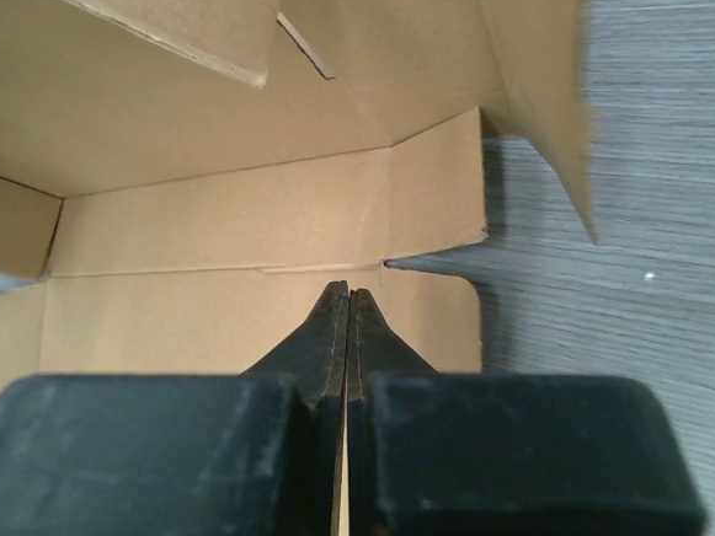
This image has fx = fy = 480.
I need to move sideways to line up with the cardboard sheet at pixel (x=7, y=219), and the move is 23.8 cm to the left.
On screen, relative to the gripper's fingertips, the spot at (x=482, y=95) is higher.
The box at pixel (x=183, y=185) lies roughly 19.2 cm from the fingertips.
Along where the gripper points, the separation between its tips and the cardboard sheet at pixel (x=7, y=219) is 13.9 cm.
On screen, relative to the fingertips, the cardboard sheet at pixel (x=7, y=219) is higher.
